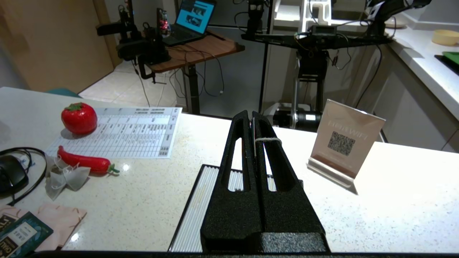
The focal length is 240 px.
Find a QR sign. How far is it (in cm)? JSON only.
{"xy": [344, 143], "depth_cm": 45.6}
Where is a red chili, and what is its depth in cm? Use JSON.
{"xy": [83, 163], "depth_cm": 47.9}
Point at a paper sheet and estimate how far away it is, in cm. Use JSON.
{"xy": [126, 133], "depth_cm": 59.3}
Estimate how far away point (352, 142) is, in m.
0.44
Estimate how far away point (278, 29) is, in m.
1.61
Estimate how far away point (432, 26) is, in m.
1.28
